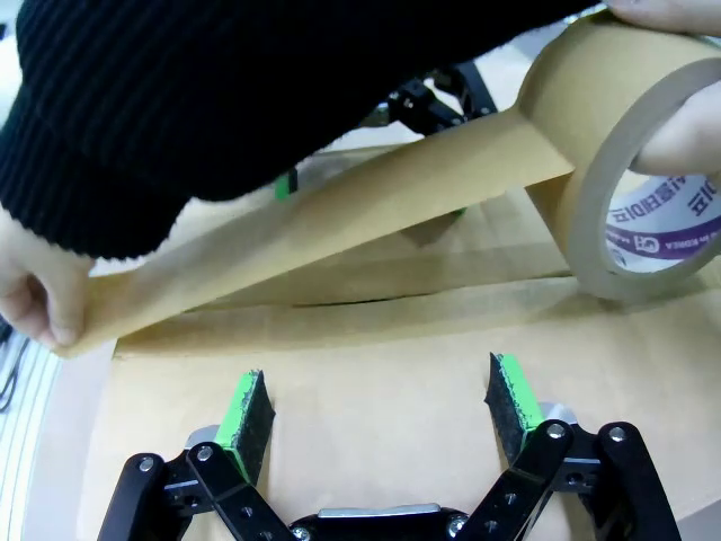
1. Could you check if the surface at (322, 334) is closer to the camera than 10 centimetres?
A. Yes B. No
B. No
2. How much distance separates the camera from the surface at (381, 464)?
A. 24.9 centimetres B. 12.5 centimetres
B. 12.5 centimetres
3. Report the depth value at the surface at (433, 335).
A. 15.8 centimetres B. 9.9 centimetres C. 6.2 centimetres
A. 15.8 centimetres
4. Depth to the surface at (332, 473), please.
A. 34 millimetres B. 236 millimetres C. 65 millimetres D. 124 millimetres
D. 124 millimetres
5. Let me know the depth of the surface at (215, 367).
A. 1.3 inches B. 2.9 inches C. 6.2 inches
C. 6.2 inches
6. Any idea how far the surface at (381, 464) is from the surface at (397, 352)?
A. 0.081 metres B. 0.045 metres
B. 0.045 metres
